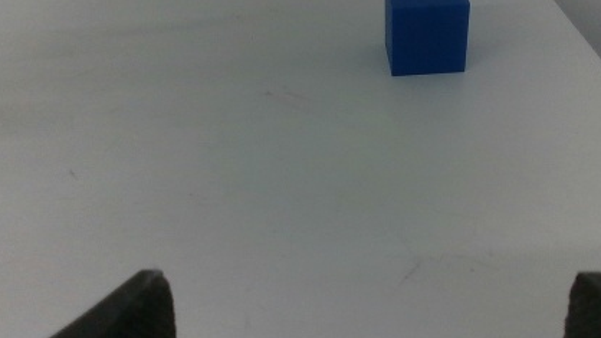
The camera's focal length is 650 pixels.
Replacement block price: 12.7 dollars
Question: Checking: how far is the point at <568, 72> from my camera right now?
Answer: 43.1 centimeters

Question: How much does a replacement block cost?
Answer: A replacement block costs 12.7 dollars.

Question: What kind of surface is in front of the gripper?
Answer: A pale, lightly scuffed tabletop

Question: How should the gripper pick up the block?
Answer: Grip it gently by opposite sides

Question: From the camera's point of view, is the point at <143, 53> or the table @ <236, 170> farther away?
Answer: the point at <143, 53>

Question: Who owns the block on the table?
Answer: I can't tell from the photo who owns it.

